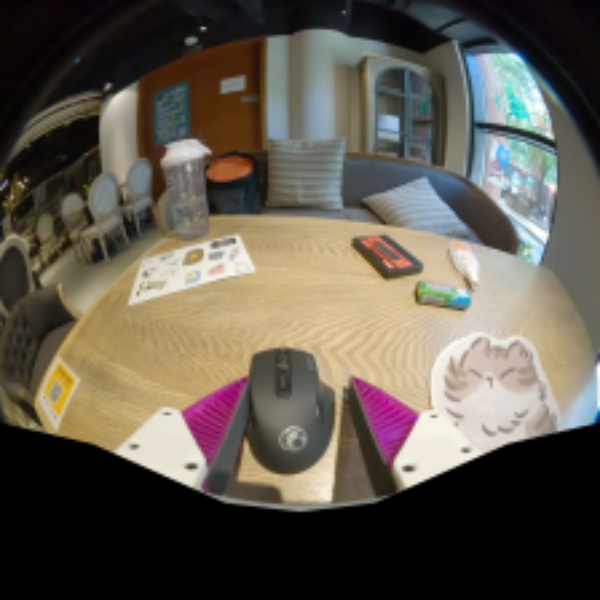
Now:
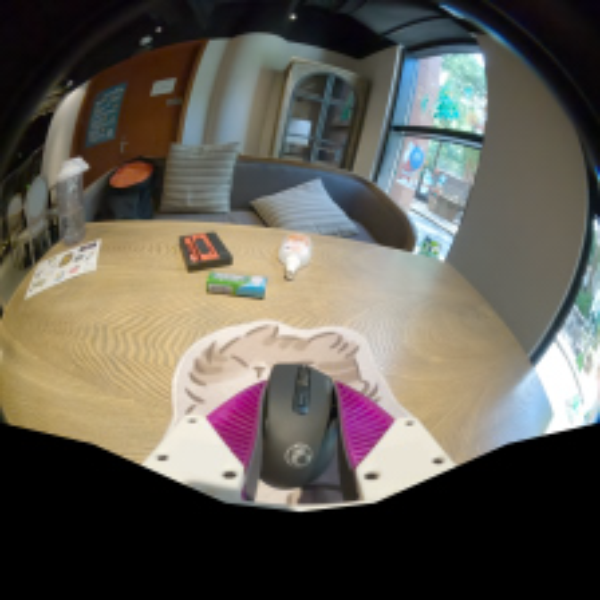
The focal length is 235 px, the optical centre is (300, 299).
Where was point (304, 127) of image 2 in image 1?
[392, 122]
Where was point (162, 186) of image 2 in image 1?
[267, 181]
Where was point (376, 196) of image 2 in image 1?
[478, 197]
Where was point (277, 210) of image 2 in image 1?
[395, 208]
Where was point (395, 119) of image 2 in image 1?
[476, 115]
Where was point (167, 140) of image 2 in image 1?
[251, 136]
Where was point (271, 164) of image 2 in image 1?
[379, 161]
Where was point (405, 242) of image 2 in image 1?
[510, 245]
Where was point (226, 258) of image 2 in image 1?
[418, 266]
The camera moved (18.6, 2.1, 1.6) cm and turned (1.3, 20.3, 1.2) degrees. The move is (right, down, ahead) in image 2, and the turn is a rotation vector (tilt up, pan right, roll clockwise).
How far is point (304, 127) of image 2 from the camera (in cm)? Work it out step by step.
In image 1: (392, 122)
Lens distortion: too large to triangulate
Estimated depth ~ 182.5 cm
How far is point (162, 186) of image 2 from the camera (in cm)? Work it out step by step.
In image 1: (267, 181)
Lens distortion: too large to triangulate
Estimated depth ~ 109.5 cm
